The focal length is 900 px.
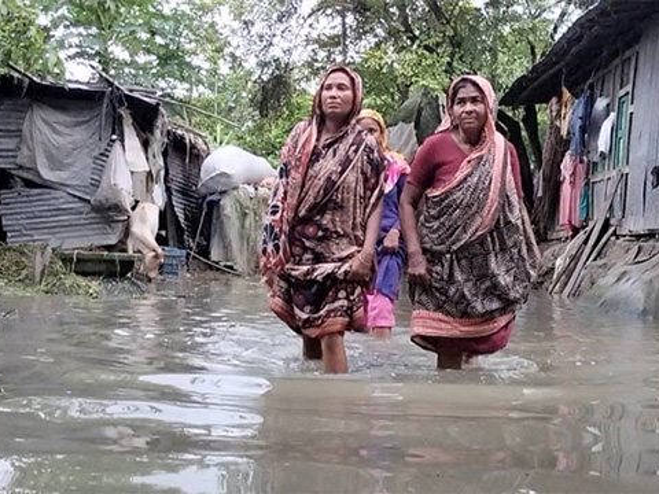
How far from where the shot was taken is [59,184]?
12.2 m

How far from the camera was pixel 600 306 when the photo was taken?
937 cm

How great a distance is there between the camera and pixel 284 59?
20.1m

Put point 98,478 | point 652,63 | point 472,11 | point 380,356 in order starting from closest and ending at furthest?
point 98,478, point 380,356, point 652,63, point 472,11

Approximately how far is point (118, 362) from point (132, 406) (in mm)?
1302

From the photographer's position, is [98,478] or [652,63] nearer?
[98,478]

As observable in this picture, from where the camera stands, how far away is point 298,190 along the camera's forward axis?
4.26 meters

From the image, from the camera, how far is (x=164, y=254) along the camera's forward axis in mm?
13199

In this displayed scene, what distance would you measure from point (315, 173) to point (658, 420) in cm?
192

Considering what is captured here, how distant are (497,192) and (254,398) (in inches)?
65.5

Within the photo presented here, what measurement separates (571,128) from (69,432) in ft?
45.0

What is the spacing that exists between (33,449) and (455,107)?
8.82 feet

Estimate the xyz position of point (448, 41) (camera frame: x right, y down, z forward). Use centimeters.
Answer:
(244, -423, 1852)

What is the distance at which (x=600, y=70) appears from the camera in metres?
14.4

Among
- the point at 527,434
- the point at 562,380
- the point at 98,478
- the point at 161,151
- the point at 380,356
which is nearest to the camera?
the point at 98,478

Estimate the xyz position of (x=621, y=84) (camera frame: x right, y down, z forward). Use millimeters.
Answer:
(4261, -2377, 13182)

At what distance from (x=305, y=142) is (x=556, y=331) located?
347cm

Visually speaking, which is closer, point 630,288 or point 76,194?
point 630,288

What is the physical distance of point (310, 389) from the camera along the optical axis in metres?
3.56

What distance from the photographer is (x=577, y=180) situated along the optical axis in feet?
49.3

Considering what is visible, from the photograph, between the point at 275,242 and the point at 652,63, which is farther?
the point at 652,63

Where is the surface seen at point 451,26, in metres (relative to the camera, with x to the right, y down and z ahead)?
(2.50, -4.53, 18.47)

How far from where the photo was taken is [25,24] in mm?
6942
